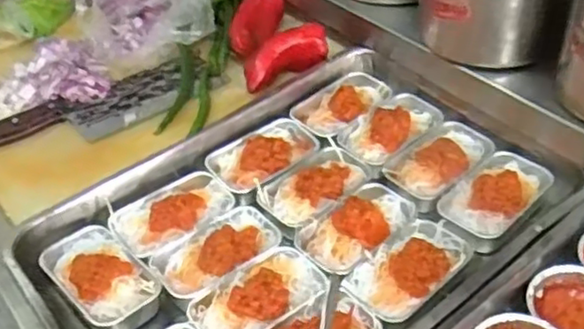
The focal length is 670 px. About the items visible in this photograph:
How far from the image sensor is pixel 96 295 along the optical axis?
0.579 m

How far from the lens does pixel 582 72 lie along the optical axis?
0.617 m

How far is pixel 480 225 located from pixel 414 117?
0.172 metres

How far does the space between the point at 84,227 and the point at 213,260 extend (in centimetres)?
14.0

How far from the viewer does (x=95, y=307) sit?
22.64 inches

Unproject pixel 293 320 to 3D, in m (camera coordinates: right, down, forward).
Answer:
(0.001, 0.130, 0.556)

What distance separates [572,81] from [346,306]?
0.303m

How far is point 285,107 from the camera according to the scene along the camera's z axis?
777 millimetres

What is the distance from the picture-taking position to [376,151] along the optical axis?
0.713 meters

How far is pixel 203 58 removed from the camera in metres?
0.882

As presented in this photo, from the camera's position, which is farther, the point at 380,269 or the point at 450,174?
the point at 450,174

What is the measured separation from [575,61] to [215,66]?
1.404 feet

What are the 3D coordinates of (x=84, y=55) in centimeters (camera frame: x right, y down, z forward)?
(-26.6, -14.0, 85.6)

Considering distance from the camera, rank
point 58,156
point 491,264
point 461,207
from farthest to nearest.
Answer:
point 58,156 → point 461,207 → point 491,264

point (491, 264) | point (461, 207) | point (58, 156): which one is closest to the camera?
point (491, 264)

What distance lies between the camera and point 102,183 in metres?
0.680

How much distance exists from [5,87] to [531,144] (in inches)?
24.19

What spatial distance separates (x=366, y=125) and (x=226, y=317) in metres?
0.286

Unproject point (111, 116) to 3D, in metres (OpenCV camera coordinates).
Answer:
(-0.213, -0.057, 0.790)

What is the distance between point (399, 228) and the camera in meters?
0.633

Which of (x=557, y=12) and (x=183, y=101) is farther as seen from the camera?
(x=183, y=101)

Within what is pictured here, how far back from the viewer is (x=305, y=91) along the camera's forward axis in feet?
2.599

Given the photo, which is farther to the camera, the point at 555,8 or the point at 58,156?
the point at 58,156
